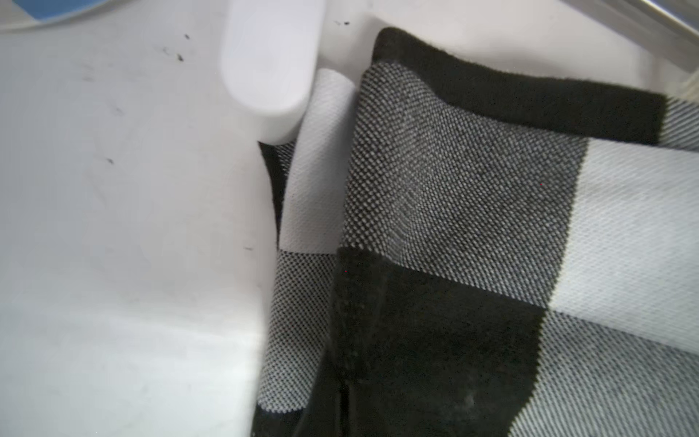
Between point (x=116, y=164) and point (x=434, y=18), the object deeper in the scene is point (x=434, y=18).
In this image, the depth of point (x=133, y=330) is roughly 0.11 meters.
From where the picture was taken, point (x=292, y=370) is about 0.11 meters away.
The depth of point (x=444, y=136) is 0.10 meters.
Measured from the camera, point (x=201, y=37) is 0.11 meters away.
